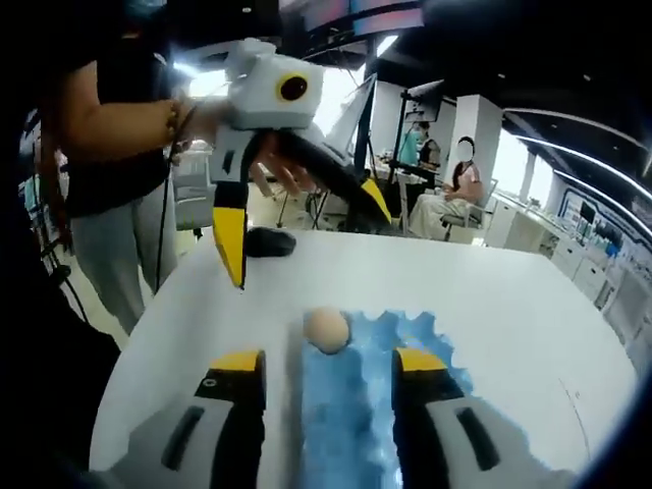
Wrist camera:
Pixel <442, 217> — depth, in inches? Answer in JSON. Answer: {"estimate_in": 69.5}
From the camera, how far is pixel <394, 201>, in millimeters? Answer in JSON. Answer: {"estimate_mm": 2015}
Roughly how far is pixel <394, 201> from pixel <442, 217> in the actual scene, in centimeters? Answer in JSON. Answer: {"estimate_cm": 50.3}
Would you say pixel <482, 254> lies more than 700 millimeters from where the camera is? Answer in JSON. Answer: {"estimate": false}
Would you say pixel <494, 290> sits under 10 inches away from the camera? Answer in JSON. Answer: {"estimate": false}
